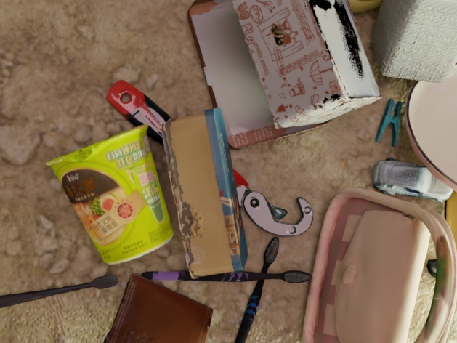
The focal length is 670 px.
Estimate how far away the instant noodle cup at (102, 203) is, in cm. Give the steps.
Opposite edges: (96, 142), (140, 257)
True span ≈ 12.8 cm
Span in pixels = √((140 − 96)² + (257 − 142)²) = 123 px
Depth = focal length × true span ÷ span in pixels = 670 × 12.8 ÷ 123 = 69.7 cm
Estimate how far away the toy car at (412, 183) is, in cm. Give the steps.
Opposite edges: (373, 175), (453, 190)
True span ≈ 9.3 cm
Span in pixels = √((453 − 373)² + (190 − 175)²) = 81 px
Depth = focal length × true span ÷ span in pixels = 670 × 9.3 ÷ 81 = 76.9 cm
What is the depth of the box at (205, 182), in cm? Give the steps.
Opposite edges: (190, 115), (218, 274)
True span ≈ 16.9 cm
Span in pixels = √((218 − 190)² + (274 − 115)²) = 161 px
Depth = focal length × true span ÷ span in pixels = 670 × 16.9 ÷ 161 = 70.3 cm
